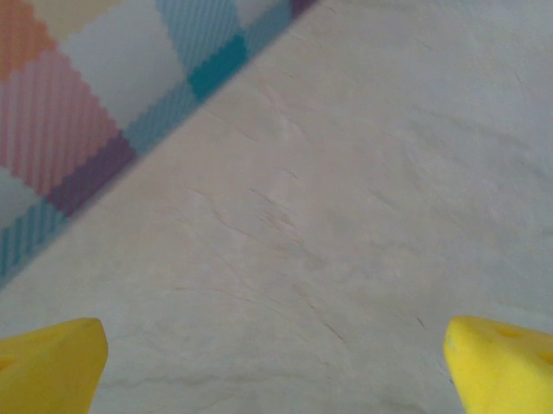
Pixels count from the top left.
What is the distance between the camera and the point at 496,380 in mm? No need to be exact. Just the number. 74
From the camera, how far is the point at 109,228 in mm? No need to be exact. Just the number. 237
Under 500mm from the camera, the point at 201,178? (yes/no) Yes
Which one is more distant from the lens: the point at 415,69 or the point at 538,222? point at 415,69
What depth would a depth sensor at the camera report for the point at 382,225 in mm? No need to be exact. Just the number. 203
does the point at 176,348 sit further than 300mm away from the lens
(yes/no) No
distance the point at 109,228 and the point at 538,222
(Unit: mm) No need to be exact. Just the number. 268
